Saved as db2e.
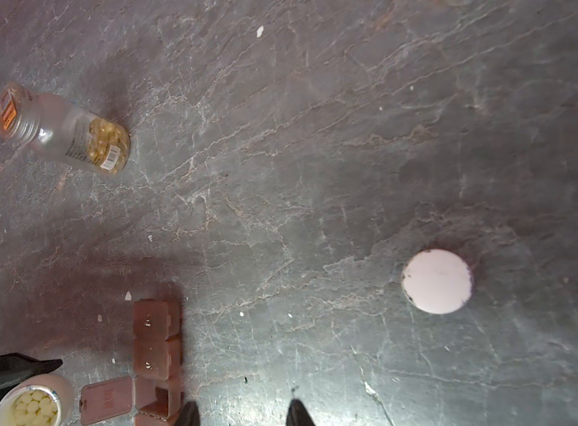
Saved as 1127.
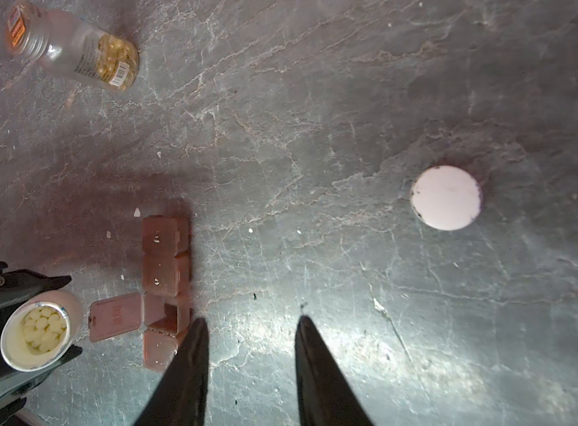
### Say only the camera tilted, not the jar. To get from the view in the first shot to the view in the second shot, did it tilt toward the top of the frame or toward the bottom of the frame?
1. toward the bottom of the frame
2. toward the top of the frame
1. toward the bottom of the frame

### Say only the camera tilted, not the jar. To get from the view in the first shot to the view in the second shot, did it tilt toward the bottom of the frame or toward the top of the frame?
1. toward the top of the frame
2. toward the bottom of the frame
2. toward the bottom of the frame

